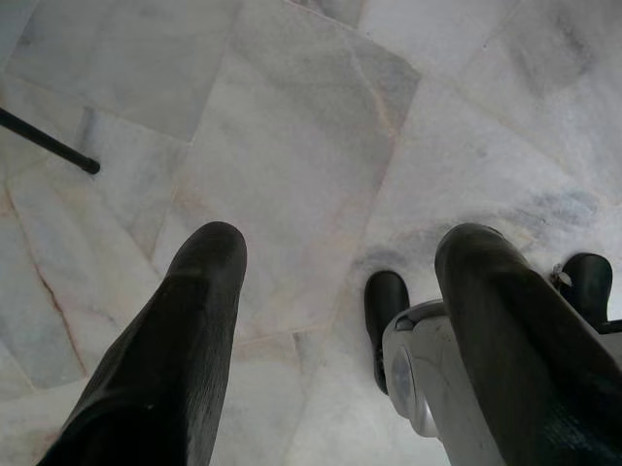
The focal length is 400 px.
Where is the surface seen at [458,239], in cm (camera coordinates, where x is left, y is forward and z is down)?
(-3.5, 9.6, 0.1)

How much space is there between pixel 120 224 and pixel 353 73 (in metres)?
0.468

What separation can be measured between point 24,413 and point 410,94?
863 millimetres

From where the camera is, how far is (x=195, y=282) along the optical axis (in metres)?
0.073

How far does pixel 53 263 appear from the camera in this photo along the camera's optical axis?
0.681 m

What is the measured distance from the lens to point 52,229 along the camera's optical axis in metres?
0.680

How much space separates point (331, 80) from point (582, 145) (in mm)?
407

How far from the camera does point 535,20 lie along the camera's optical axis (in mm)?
611

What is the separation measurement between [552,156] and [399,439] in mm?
514

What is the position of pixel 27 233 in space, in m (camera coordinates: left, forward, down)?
(0.504, 0.684, -0.001)

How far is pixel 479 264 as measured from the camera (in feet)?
0.270

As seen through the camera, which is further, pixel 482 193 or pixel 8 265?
pixel 8 265

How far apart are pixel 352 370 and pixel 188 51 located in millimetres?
601

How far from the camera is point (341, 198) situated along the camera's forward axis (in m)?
0.637

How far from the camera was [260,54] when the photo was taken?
0.649 meters

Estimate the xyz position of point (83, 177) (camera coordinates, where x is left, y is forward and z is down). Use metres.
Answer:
(0.401, 0.674, -0.099)

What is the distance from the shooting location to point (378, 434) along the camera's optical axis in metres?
0.638

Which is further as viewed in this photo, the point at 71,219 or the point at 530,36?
the point at 71,219

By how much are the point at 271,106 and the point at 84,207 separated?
36.9 cm

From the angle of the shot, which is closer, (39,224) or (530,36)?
(530,36)

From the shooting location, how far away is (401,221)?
0.628 metres
